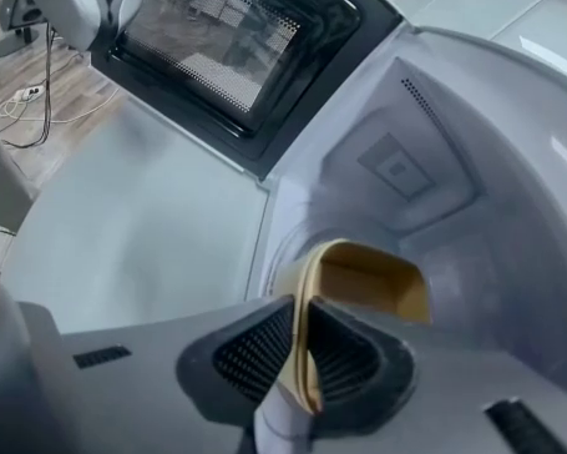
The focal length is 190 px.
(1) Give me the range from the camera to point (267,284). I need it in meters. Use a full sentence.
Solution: From where the picture was taken, point (267,284) is about 0.169m away.
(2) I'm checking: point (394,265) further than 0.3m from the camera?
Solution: No
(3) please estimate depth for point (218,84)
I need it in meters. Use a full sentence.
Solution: Measured from the camera, point (218,84) is 0.175m away.
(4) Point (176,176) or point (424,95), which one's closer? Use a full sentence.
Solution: Measured from the camera, the closer of point (424,95) and point (176,176) is point (424,95).
